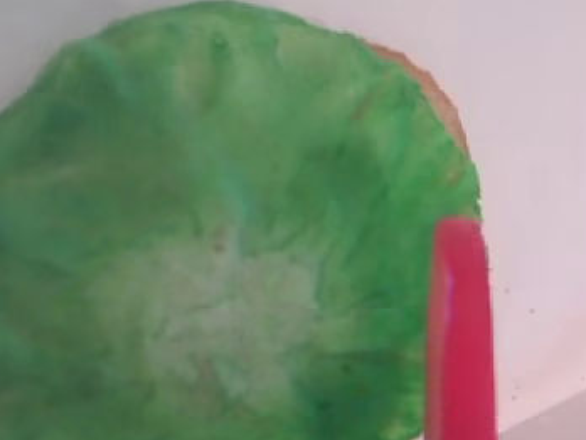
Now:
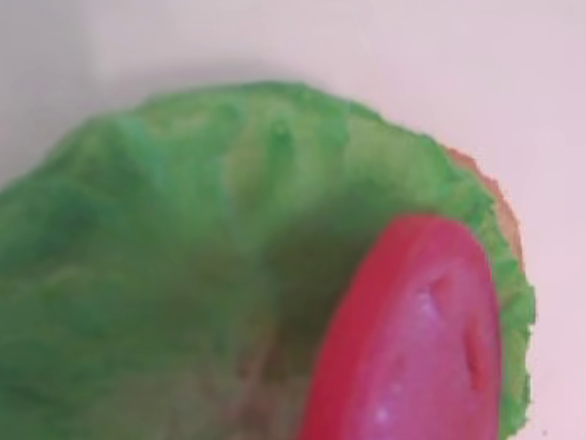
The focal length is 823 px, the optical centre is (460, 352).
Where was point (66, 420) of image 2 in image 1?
[81, 290]
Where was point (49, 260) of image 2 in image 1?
[47, 160]
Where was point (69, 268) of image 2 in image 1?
[63, 166]
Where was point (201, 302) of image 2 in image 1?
[175, 190]
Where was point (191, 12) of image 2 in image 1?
out of view
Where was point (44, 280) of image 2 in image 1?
[45, 177]
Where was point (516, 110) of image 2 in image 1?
[453, 12]
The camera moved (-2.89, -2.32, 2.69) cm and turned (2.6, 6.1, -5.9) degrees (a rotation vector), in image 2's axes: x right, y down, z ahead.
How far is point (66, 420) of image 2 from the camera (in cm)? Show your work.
Same point in image 1: (81, 290)
Lens distortion: small
Corrected for the turn = (81, 290) rotated by (-2.6, -6.1, 5.9) degrees = (-22, 280)
Disparity in y = 280 - 420 = -140 px
Pixels from centre = 280 - 352 = -72 px
Depth = (focal length · move down - pixels from centre · move ahead) / disparity = (823 · (-2.32) - (-72) · 2.69) / (-140) = (-1909.36 - (-193.68)) / (-140) = -1715.68 / (-140) = 12.3 cm
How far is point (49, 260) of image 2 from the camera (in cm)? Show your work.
Same point in image 1: (47, 160)
Lens distortion: small
Corrected for the turn = (47, 160) rotated by (-2.6, -6.1, 5.9) degrees = (-42, 141)
Disparity in y = 141 - 260 = -119 px
Pixels from centre = 141 - 352 = -211 px
Depth = (focal length · move down - pixels from centre · move ahead) / disparity = (823 · (-2.32) - (-211) · 2.69) / (-119) = (-1909.36 - (-567.59)) / (-119) = -1341.77 / (-119) = 11.3 cm
